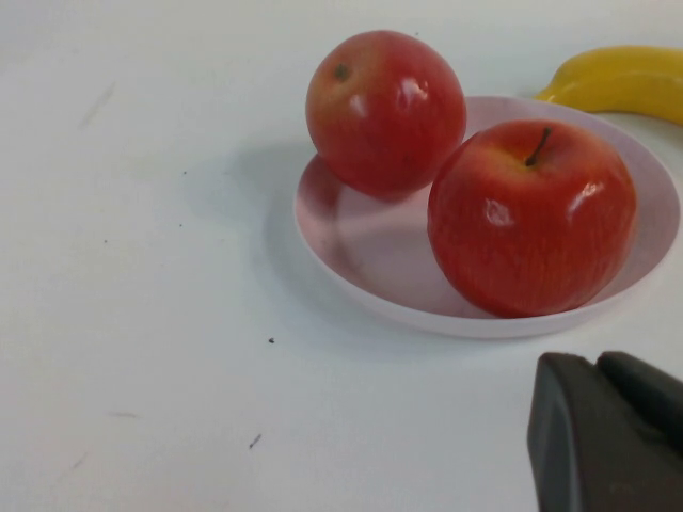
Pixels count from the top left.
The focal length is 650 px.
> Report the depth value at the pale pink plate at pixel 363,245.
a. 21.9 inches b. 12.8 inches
b
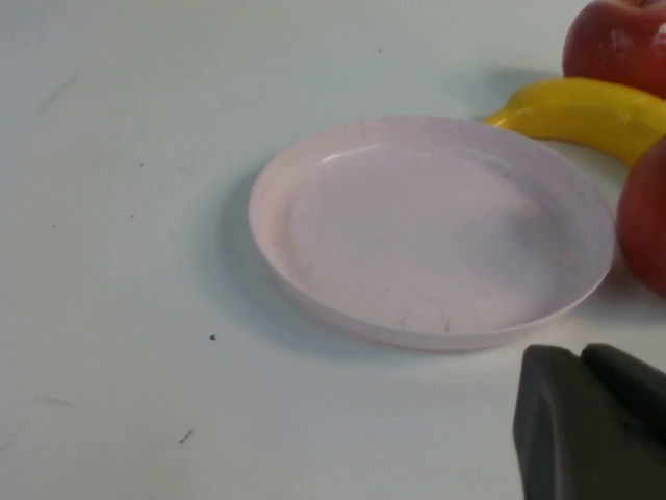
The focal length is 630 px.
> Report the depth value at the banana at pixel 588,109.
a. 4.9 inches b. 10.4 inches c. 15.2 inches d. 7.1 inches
c
